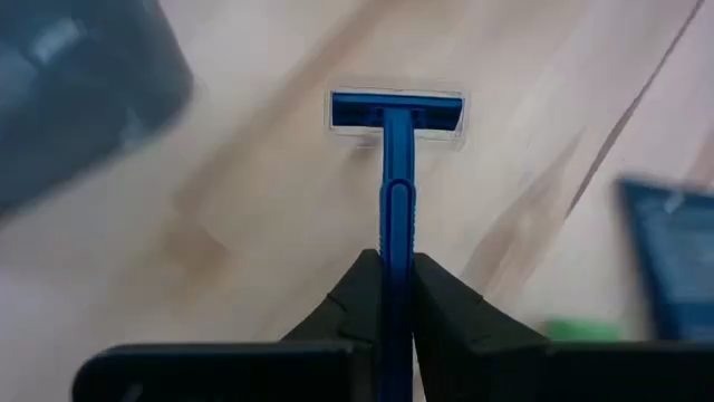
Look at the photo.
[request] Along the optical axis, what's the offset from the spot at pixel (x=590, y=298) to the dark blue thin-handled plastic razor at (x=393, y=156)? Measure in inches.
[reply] About -2 inches.
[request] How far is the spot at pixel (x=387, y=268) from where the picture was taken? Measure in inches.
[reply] Looks like 4 inches.
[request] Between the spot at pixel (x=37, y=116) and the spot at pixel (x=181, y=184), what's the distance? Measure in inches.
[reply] I'd say 3 inches.
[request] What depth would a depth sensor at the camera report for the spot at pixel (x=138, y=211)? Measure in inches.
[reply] It's roughly 6 inches from the lens.
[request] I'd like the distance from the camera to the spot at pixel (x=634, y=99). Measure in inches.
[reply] About 7 inches from the camera.
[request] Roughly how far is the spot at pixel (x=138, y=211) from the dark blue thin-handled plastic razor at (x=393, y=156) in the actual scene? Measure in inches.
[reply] Close to 4 inches.
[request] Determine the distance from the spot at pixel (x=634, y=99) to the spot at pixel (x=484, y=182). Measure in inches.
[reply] The distance is about 4 inches.
